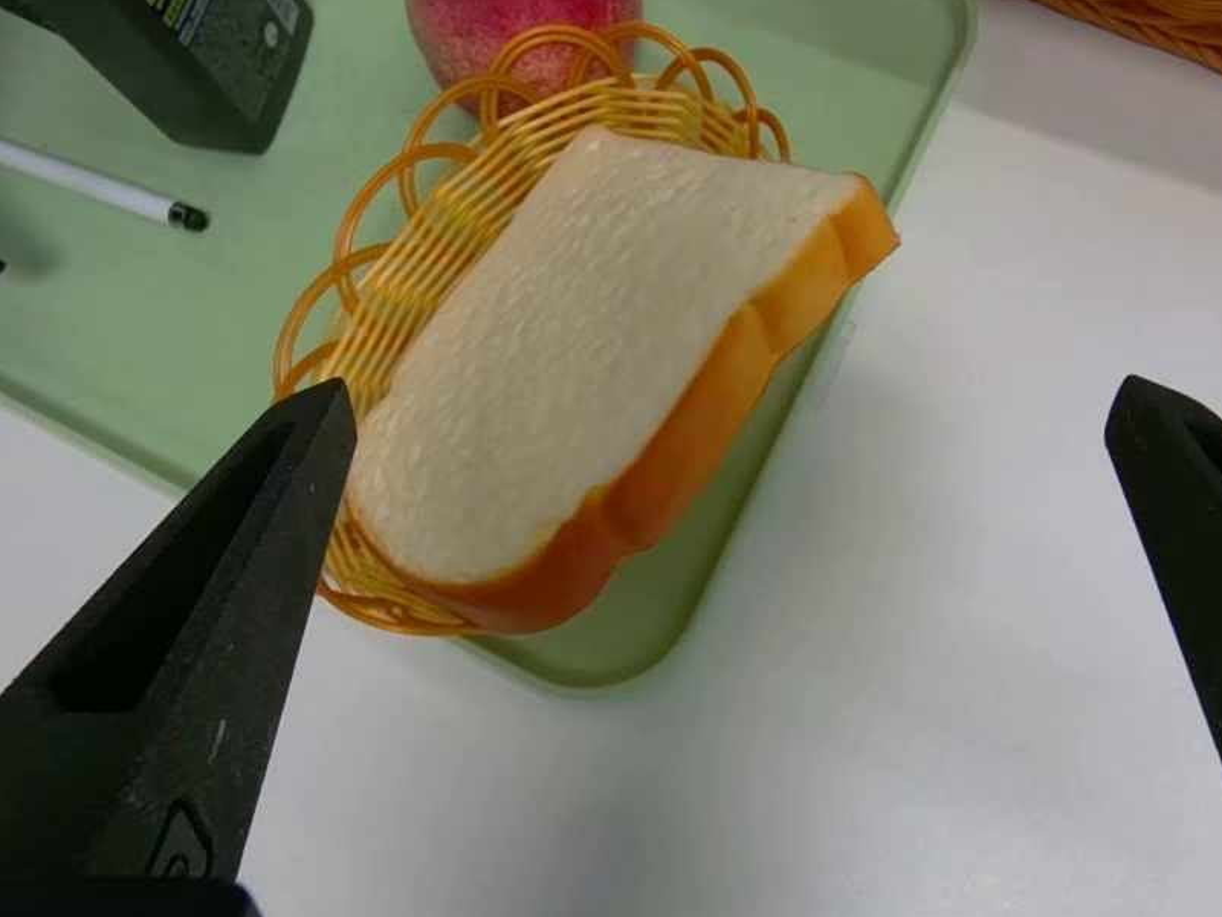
how wide is the bread slice, more than 300 mm? Answer yes or no. Answer: no
For this image, determine the depth of the bread slice. Answer: 235 mm
